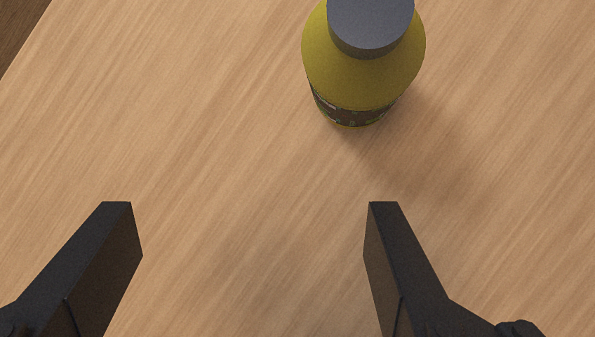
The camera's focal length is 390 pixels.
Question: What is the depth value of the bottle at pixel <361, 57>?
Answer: Approx. 0.143m

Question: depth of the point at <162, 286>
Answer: Approx. 0.277m

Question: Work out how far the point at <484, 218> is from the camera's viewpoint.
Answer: Approx. 0.255m

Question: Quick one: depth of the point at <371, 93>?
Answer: Approx. 0.165m

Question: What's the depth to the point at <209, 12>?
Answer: Approx. 0.276m

